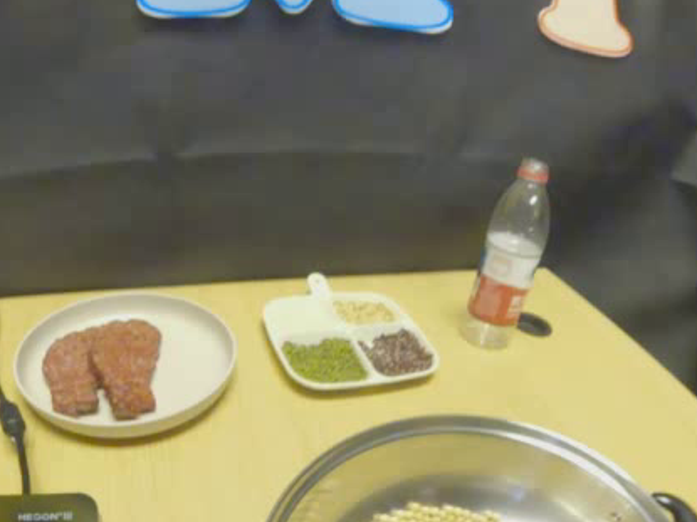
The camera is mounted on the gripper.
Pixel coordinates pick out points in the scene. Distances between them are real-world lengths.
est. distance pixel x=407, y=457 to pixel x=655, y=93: 83.7 cm
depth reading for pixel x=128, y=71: 51.8 cm
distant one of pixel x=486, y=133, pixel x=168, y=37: Pixel x=486, y=133
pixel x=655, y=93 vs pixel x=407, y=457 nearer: Pixel x=407, y=457
